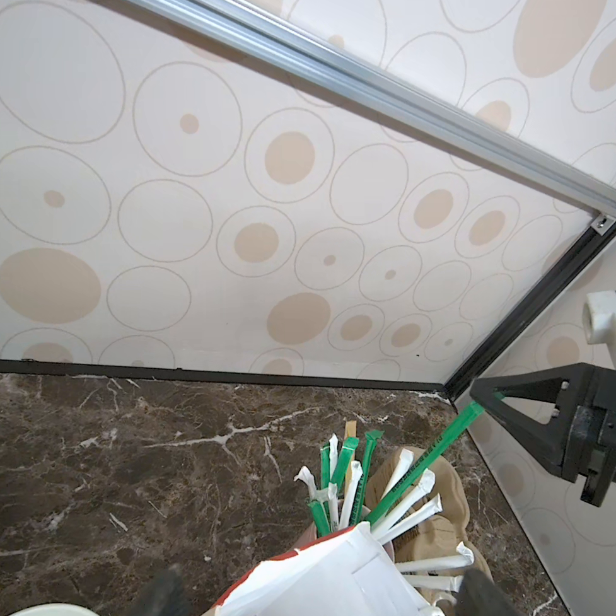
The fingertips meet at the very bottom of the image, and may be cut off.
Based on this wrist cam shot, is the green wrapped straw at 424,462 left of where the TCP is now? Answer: No
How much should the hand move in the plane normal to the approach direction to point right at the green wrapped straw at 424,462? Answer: Right by 4.1 in; down by 7.4 in
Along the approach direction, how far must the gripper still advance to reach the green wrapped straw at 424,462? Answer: Roughly 10.5 in
